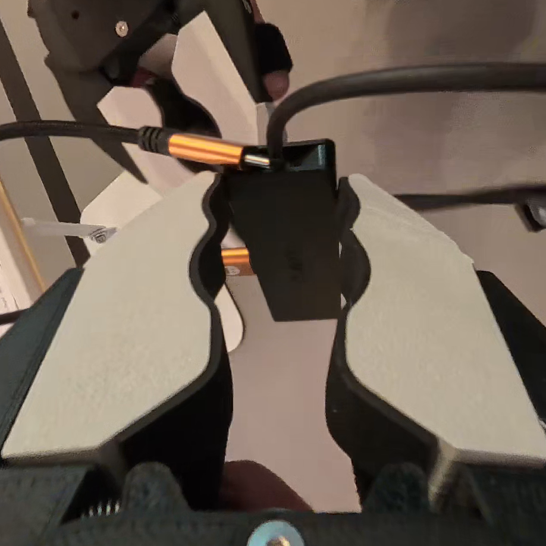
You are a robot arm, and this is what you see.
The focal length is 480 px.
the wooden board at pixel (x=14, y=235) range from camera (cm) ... 38.1
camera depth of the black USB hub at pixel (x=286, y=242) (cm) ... 14.5
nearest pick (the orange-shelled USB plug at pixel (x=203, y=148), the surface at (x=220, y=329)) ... surface at (x=220, y=329)
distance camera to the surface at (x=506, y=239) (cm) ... 34.0
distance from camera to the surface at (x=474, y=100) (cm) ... 32.5
